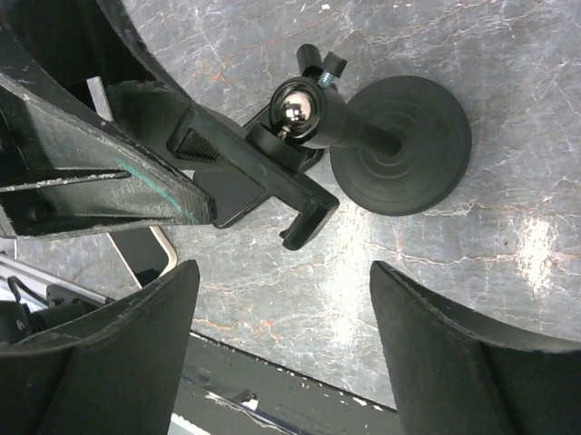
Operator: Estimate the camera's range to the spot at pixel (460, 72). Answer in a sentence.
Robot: The spot at pixel (460, 72) lies at roughly 27cm from the camera.
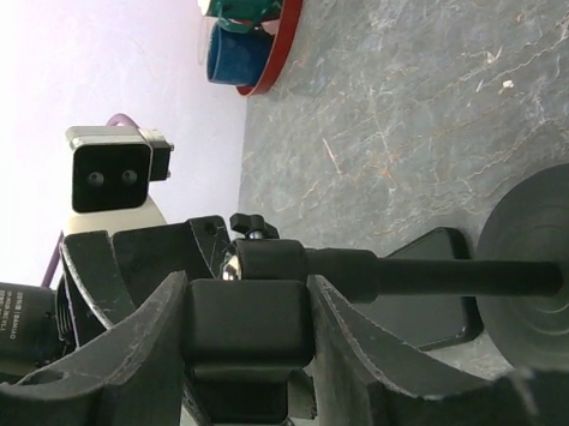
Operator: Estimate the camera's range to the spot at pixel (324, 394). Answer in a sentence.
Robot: The spot at pixel (324, 394) lies at roughly 10cm from the camera.
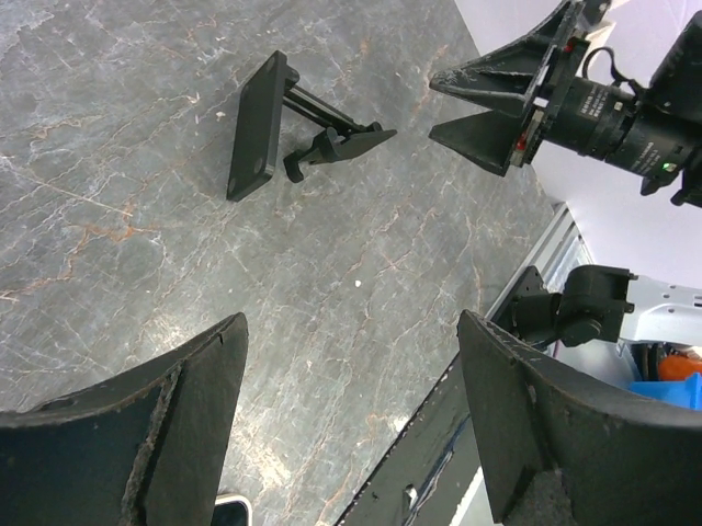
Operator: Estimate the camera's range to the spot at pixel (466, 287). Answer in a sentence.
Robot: The spot at pixel (466, 287) lies at roughly 55cm from the camera.
